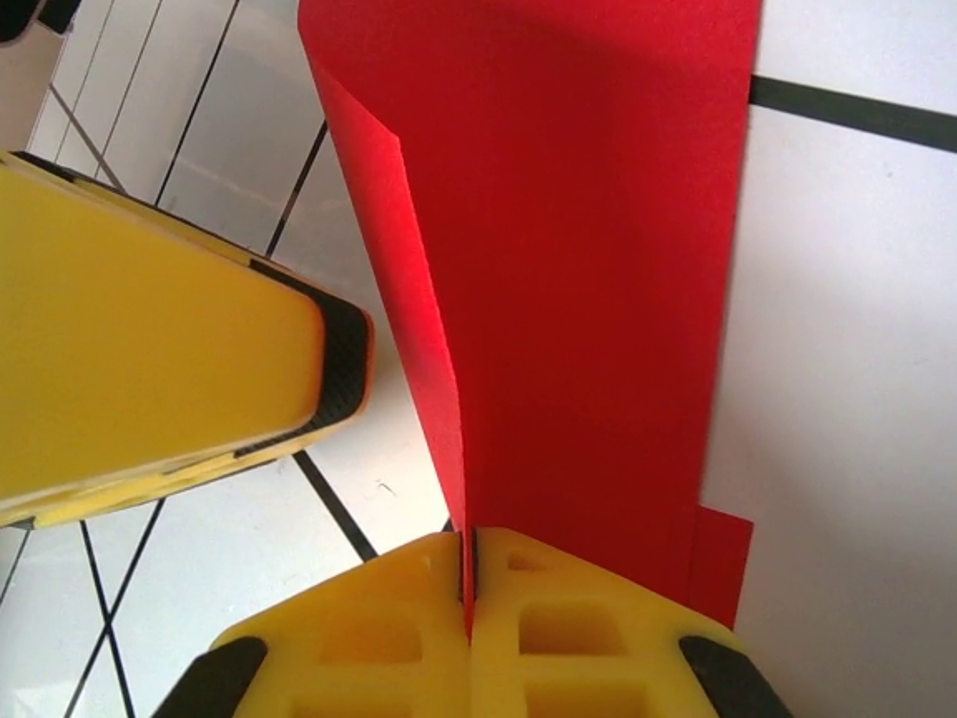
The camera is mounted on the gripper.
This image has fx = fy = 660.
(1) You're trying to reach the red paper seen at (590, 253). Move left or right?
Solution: right
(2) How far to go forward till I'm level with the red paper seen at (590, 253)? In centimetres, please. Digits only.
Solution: 2.7
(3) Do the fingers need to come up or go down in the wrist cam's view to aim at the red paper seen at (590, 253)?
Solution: up
